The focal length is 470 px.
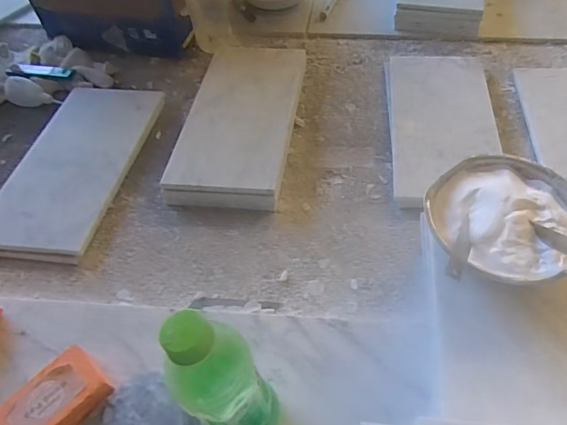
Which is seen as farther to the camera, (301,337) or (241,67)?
(241,67)

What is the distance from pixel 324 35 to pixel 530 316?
2.005 ft

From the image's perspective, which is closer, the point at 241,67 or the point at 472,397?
the point at 472,397

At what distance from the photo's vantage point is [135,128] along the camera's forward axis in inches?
28.16

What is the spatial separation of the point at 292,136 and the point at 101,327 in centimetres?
35.6

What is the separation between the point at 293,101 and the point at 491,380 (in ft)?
1.539

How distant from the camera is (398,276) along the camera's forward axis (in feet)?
1.799

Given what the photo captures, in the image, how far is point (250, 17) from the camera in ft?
2.882

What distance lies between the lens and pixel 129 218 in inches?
25.20

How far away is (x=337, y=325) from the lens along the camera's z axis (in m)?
0.516

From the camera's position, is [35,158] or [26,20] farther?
[26,20]

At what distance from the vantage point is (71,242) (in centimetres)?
60.7

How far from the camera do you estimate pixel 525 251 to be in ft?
1.314

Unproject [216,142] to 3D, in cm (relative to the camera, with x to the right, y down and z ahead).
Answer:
(-8.7, -9.6, 64.5)

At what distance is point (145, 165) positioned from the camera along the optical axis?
69.2 cm

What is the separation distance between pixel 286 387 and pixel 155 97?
1.628ft

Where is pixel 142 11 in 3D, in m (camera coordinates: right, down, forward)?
(-0.254, -0.370, 0.877)

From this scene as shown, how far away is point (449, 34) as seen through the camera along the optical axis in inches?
31.43

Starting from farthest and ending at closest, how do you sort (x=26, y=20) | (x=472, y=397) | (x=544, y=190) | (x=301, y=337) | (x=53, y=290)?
(x=26, y=20)
(x=53, y=290)
(x=301, y=337)
(x=544, y=190)
(x=472, y=397)

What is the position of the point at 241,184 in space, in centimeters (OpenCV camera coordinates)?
(-5.0, -3.7, 60.6)

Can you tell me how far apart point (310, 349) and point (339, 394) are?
0.054 meters

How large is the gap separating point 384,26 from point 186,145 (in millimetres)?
442

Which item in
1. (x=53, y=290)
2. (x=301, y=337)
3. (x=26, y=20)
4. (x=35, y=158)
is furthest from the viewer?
(x=26, y=20)
